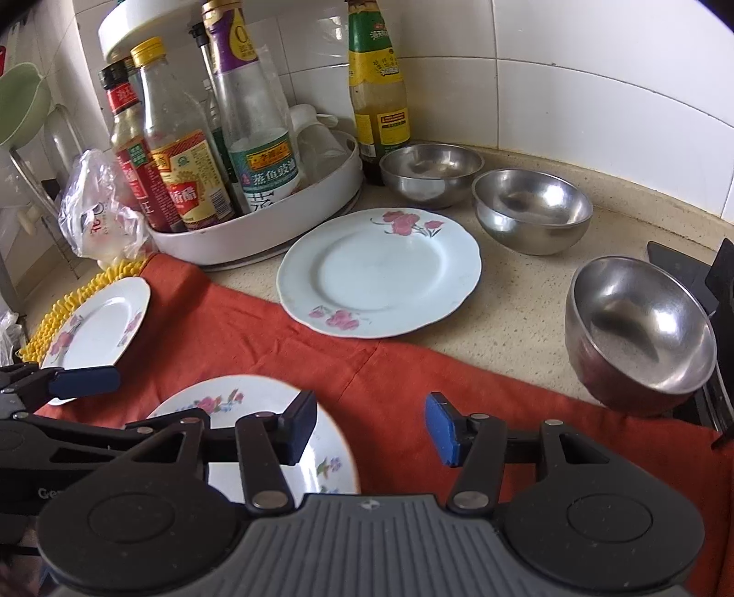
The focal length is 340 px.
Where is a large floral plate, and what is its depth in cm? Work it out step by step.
Pixel: (370, 272)
Edge pixels: (277, 275), (480, 271)
Apparent size = sqrt((480 - 277)^2 + (275 - 271)^2) = 203 px
Physical size ≈ 17.6 cm
Depth = focal length * physical size / apparent size = 340 * 17.6 / 203 = 29.5 cm
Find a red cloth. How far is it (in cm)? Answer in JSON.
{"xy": [202, 330], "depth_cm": 28.9}
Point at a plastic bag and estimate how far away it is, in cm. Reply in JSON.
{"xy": [100, 224], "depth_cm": 30.0}
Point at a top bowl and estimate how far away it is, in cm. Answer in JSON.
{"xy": [429, 164], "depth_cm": 38.0}
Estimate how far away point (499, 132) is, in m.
0.374
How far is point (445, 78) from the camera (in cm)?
35.4
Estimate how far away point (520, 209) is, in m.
0.309
